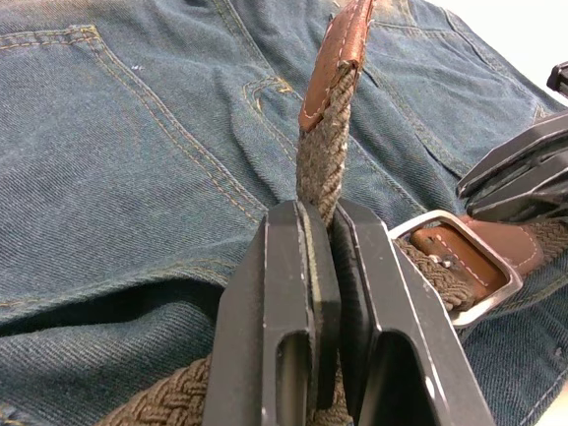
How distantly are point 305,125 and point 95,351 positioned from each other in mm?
83

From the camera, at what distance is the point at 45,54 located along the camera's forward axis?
0.203 meters

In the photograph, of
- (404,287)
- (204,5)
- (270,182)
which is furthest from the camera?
(204,5)

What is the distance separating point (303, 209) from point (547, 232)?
16.1 cm

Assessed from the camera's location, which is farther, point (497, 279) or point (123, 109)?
point (123, 109)

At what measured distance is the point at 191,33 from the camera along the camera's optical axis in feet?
0.848

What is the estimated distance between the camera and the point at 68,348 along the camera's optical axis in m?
0.105

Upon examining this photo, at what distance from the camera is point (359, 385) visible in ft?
0.203

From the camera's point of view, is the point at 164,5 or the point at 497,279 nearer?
the point at 497,279

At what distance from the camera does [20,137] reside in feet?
0.540

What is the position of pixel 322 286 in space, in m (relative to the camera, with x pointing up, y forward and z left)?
(-0.012, 0.063, -0.006)

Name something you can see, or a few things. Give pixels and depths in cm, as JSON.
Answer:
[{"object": "braided belt", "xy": [322, 161], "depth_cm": 8.6}, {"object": "buckle", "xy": [467, 261], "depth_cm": 15.0}]

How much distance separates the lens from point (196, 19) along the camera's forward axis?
0.909ft

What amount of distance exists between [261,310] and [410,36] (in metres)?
0.373

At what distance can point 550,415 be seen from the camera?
0.146m

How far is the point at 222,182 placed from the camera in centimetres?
17.7

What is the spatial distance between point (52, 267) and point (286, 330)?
0.108 meters

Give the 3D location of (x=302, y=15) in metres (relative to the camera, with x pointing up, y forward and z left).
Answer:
(0.161, 0.313, -0.015)
